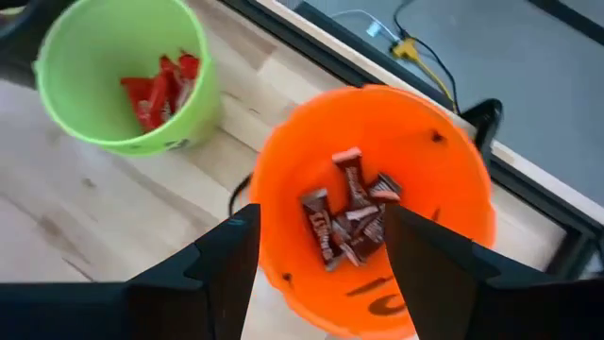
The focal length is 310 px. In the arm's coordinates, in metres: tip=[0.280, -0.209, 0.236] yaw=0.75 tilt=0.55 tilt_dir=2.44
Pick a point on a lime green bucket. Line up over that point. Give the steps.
Lime green bucket: pixel (125, 76)
Where the gripper would land: (327, 224)
Error right in the image: about -0.227 m
Error up in the image: about 0.166 m
Image right, in the arm's axes = (cos(yaw), sin(yaw)) = (cos(0.75), sin(0.75)) = (0.732, 0.682)
Image up, in the arm's axes = (-sin(yaw), cos(yaw)) = (-0.682, 0.732)
Move = error right * image right + error up * image up = -0.227 * (0.732, 0.682) + 0.166 * (-0.682, 0.732) = (-0.279, -0.033) m
Goal = tip + move = (0.280, -0.209) + (-0.279, -0.033) = (0.001, -0.242) m
Length of the move = sqrt((-0.279)^2 + (-0.033)^2) = 0.281 m
Lined up to begin with (within 0.02 m)? 0.281 >= 0.02, so no
